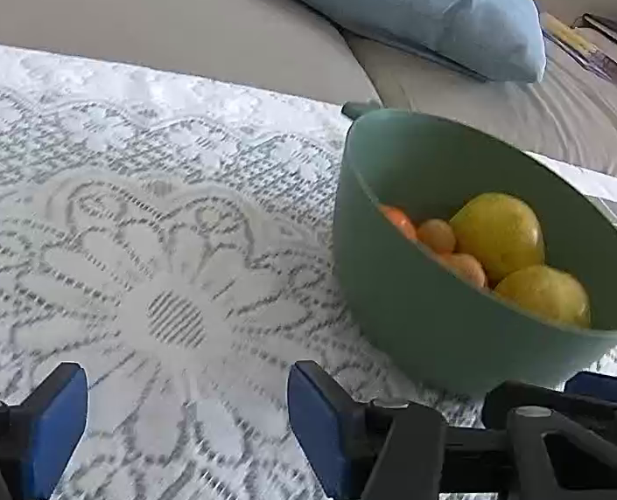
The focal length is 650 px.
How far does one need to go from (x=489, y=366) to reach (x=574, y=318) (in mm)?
75

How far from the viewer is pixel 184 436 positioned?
260mm

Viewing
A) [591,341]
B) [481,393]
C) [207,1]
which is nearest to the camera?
[591,341]

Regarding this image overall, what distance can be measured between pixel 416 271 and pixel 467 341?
0.040 metres

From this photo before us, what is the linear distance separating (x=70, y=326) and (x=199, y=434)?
0.256 ft

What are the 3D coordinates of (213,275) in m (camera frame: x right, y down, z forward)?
(-0.051, 0.014, 0.345)

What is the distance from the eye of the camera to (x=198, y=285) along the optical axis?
0.334 meters

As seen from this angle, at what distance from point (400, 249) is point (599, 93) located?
886 mm

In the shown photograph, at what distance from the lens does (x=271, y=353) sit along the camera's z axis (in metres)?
0.317

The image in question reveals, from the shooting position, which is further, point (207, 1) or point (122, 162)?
point (207, 1)

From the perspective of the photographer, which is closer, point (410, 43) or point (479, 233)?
point (479, 233)

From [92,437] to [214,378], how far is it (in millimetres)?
67

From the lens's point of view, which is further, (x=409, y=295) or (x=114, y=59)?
(x=114, y=59)

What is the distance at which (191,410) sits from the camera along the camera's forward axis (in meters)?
0.272

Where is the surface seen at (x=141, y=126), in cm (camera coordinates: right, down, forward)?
(-11.5, -8.6, 43.9)

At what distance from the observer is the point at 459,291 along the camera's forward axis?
0.275m

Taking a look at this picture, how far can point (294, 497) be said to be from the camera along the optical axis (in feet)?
0.843

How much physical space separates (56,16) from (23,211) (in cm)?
30.2

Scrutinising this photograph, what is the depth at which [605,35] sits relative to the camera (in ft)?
4.613

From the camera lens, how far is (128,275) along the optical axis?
32.0 cm

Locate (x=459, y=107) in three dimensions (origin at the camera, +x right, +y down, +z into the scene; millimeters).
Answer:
(181, -162, 739)

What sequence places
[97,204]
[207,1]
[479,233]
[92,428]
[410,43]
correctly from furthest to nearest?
[410,43] > [207,1] > [479,233] > [97,204] > [92,428]

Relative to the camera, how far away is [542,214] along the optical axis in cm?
42.4
